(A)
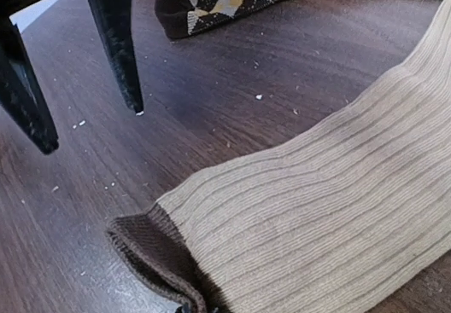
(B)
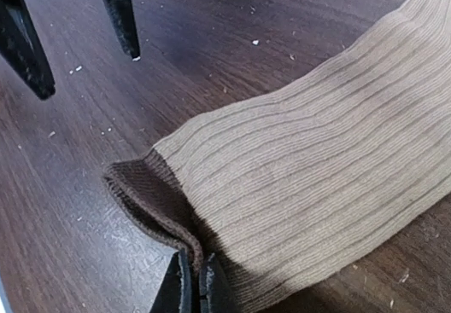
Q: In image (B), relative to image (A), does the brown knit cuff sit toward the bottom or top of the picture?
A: top
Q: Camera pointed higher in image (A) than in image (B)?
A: yes
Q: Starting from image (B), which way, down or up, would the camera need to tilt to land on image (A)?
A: up
